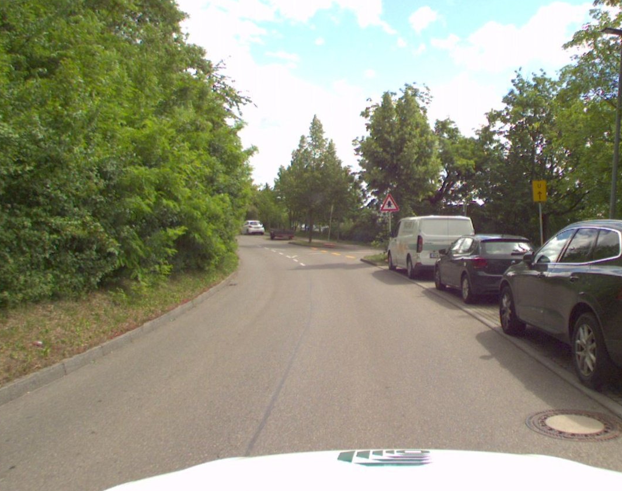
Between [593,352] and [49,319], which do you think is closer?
[593,352]

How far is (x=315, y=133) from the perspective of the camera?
43.4 m

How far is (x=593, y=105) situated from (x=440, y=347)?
61.5ft

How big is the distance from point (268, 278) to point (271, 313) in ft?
27.2

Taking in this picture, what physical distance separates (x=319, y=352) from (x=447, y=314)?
3683 mm

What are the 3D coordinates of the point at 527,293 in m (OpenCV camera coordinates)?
(2.82, 0.62, 7.02)

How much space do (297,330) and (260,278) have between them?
34.8ft

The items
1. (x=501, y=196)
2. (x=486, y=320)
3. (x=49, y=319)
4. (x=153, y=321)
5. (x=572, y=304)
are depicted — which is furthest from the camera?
(x=501, y=196)

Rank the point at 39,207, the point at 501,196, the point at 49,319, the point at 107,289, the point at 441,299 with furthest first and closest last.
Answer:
the point at 501,196 → the point at 441,299 → the point at 107,289 → the point at 39,207 → the point at 49,319

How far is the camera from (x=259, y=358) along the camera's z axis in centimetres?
725

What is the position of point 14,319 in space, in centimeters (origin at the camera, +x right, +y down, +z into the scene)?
(-360, 90, 753)

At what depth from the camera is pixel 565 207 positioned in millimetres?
45384

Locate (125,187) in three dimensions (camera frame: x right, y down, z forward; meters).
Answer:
(-3.01, -0.97, 9.93)

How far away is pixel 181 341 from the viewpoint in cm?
876

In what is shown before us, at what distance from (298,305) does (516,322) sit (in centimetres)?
577

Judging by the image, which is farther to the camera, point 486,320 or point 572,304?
point 486,320

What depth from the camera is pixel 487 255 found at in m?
11.2

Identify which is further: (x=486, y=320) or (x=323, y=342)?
(x=486, y=320)

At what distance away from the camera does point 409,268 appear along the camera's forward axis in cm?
1743

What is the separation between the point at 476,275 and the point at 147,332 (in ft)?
20.4

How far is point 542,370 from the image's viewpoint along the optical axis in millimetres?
5966

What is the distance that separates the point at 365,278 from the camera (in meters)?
18.3

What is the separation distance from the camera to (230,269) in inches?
807
